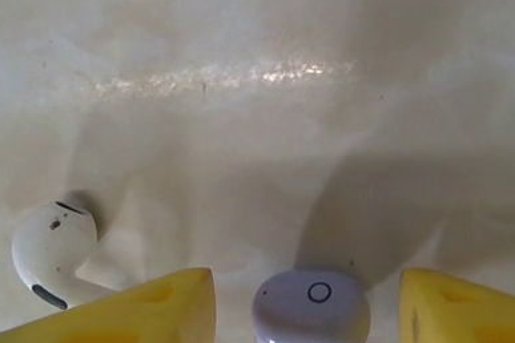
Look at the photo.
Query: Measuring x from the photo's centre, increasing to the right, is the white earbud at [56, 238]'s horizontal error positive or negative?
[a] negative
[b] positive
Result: a
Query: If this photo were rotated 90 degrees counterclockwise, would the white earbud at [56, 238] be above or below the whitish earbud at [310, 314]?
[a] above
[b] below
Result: b
